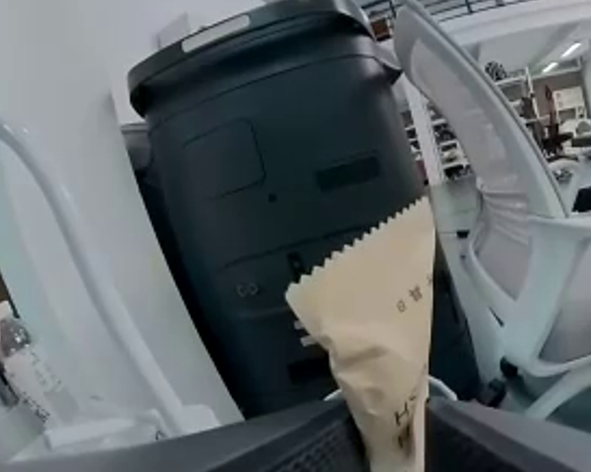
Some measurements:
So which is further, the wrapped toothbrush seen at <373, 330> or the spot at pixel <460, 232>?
spot at pixel <460, 232>
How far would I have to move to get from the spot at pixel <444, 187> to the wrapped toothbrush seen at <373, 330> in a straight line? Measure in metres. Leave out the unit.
4.169
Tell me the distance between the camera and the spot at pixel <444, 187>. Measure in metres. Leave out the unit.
3.775
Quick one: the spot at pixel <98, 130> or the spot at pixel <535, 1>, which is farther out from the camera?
spot at pixel <535, 1>
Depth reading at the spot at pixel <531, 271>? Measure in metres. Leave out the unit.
0.348
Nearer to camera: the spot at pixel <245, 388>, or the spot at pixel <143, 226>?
spot at pixel <143, 226>
